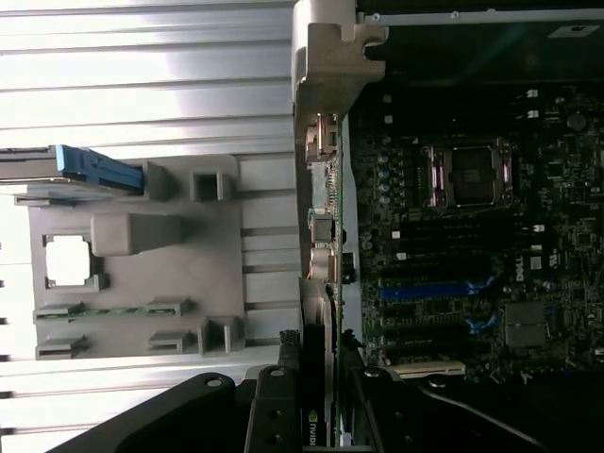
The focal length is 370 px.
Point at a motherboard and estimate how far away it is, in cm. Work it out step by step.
Pixel: (478, 179)
Endpoints: (476, 87), (476, 381)
Apparent size = 381 - 87 = 294 px
Actual size: about 30.7 cm
Depth = focal length * actual size / apparent size = 370 * 30.7 / 294 = 38.6 cm
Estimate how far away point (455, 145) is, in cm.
38.2
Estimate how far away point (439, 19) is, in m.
0.232
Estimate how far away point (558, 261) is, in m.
0.392
